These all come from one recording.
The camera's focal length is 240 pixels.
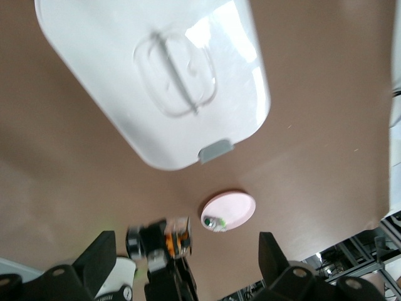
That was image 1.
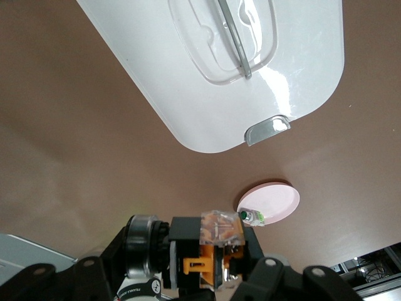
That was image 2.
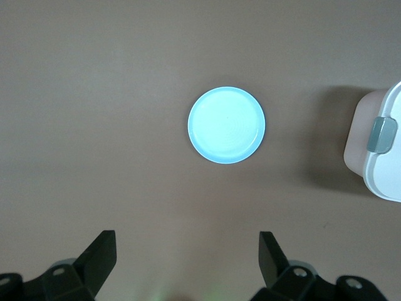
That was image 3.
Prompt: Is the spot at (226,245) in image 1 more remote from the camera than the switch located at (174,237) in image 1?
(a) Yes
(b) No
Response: (a) Yes

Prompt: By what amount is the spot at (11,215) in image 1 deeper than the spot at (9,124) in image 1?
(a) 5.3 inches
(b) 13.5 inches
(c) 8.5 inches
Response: (a) 5.3 inches

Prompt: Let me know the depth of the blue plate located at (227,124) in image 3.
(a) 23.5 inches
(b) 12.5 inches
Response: (a) 23.5 inches

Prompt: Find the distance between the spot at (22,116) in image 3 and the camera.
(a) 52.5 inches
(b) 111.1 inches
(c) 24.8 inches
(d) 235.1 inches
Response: (c) 24.8 inches

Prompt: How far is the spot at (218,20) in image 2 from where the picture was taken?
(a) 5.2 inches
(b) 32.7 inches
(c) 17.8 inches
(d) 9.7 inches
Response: (d) 9.7 inches

